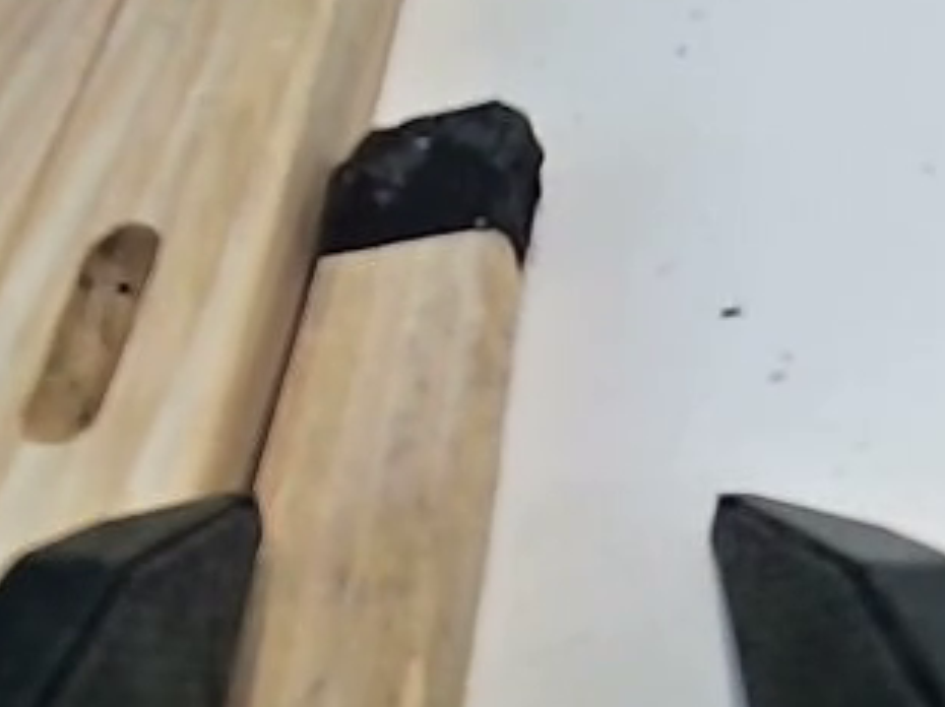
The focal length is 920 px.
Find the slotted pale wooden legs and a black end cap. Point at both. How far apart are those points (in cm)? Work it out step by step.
Slotted pale wooden legs: at (86, 294), depth ≈ 11.8 cm
Black end cap: at (437, 181), depth ≈ 12.2 cm
Difference in the image plane ≈ 4.7 cm
Depth difference = 12.2 - 11.8 = 0.4 cm
Total distance = sqrt(difference in the image plane^2 + depth difference^2) = sqrt(4.7^2 + 0.4^2) = 4.7 cm
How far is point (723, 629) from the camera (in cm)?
9.5
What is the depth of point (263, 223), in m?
0.115
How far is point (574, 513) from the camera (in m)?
0.105
